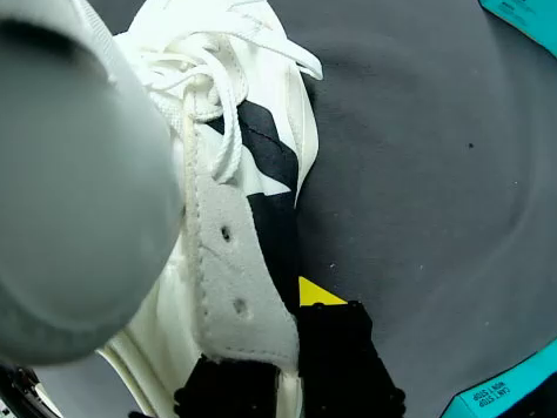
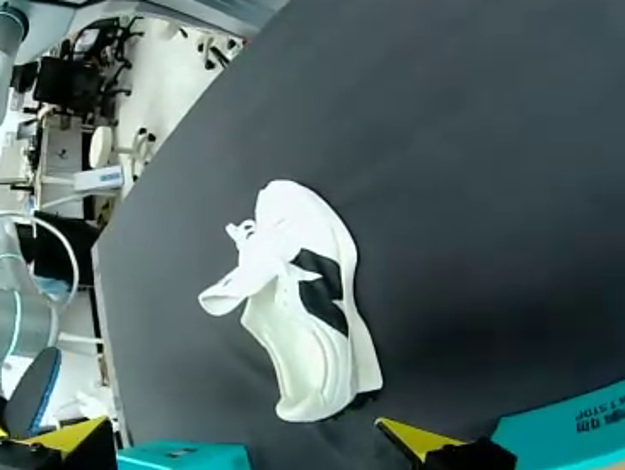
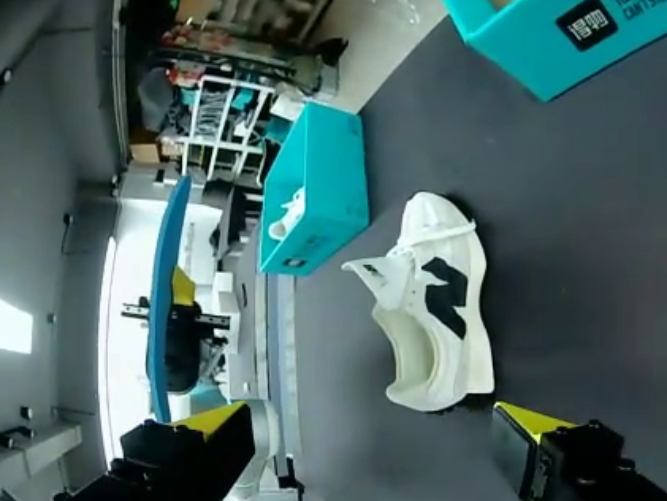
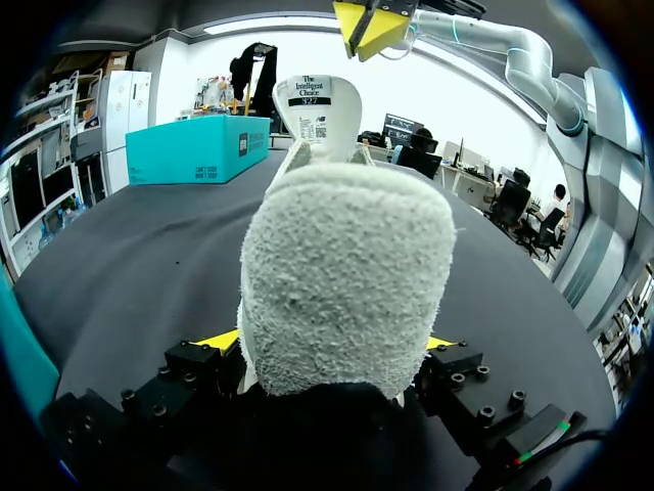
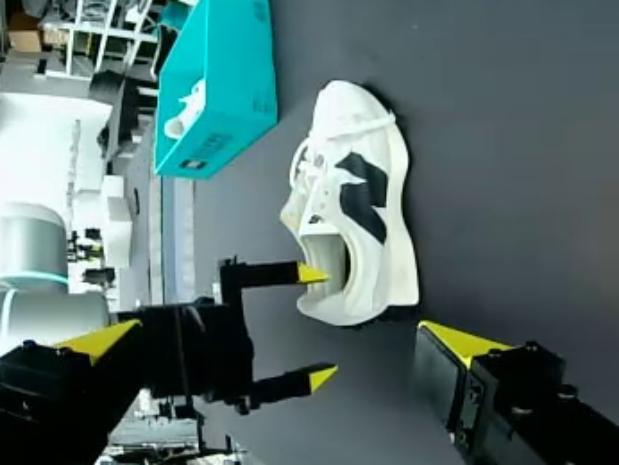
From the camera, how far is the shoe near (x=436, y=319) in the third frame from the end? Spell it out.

Three hundred forty-three millimetres.

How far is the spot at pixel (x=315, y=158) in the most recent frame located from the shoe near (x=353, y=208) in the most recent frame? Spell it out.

Sixty-eight millimetres.

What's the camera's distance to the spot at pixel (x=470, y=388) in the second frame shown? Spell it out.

Three hundred eighteen millimetres.

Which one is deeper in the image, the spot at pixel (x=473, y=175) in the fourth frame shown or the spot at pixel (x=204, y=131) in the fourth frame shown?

The spot at pixel (x=473, y=175) in the fourth frame shown.

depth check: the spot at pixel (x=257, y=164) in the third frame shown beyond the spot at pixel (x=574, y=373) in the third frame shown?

Yes.

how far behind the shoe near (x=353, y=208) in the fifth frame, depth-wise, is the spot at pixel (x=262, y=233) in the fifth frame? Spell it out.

Three hundred six millimetres.

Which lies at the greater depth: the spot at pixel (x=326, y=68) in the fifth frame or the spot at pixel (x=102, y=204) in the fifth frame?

The spot at pixel (x=102, y=204) in the fifth frame.

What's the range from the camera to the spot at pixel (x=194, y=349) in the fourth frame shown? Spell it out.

Sixty-five millimetres.

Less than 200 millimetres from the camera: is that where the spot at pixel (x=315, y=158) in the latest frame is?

No.

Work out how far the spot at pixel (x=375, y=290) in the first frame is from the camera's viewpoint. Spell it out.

One hundred fifty millimetres.

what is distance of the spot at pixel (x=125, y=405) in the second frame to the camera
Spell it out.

Eight hundred fifty-one millimetres.

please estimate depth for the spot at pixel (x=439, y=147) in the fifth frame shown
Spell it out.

Three hundred seventy millimetres.

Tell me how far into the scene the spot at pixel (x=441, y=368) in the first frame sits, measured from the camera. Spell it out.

One hundred fifty-three millimetres.

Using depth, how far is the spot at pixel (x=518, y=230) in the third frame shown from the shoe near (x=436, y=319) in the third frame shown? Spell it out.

One hundred forty-two millimetres.

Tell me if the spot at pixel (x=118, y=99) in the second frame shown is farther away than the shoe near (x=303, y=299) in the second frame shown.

Yes.

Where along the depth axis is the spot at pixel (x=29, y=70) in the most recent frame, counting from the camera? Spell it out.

Three thousand eight hundred eighteen millimetres.

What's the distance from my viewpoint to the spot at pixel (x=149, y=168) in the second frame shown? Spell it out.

Eight hundred fourteen millimetres.

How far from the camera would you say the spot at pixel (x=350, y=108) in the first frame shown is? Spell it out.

One hundred forty-one millimetres.

